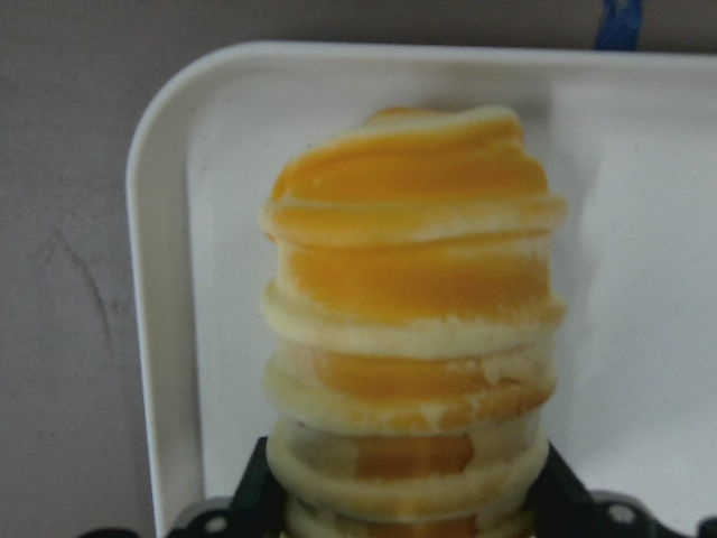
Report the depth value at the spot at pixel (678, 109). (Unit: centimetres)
12.4
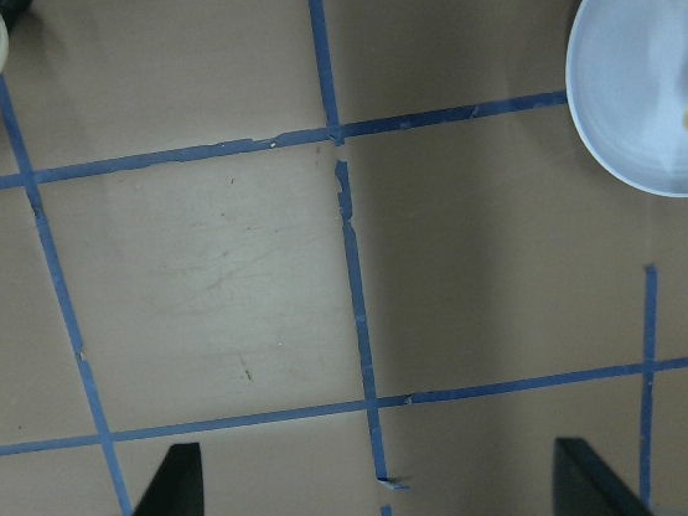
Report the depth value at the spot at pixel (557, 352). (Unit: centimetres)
50.2
